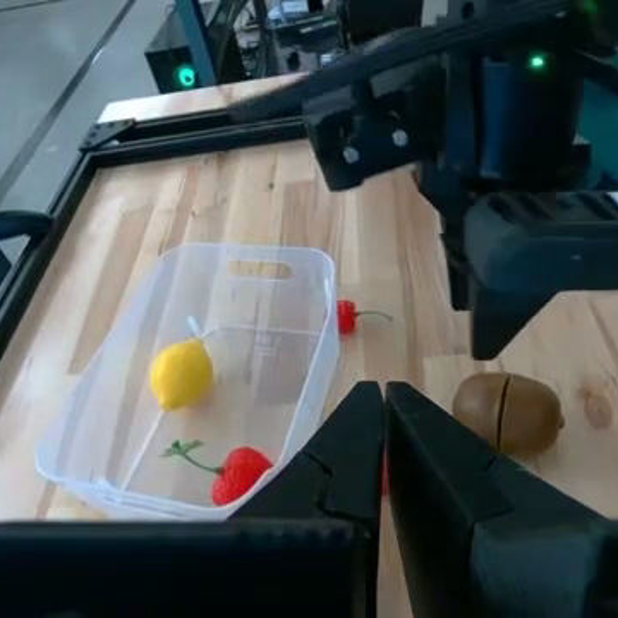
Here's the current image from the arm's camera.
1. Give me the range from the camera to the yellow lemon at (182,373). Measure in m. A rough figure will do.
Somewhere near 0.42 m.
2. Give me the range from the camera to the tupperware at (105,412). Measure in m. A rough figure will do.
Somewhere near 0.43 m.
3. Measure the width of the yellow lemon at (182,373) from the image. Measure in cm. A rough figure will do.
About 5 cm.
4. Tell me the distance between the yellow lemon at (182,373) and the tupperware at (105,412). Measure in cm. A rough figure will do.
About 7 cm apart.
